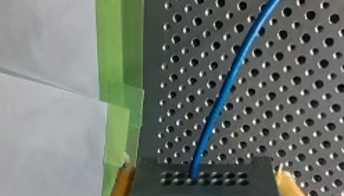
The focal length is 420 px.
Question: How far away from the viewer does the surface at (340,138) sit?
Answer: 39.5cm

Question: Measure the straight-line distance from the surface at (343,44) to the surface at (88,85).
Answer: 26.5cm

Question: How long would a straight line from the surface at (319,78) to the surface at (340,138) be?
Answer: 6.5cm

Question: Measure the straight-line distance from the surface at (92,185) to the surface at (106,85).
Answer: 14.1cm

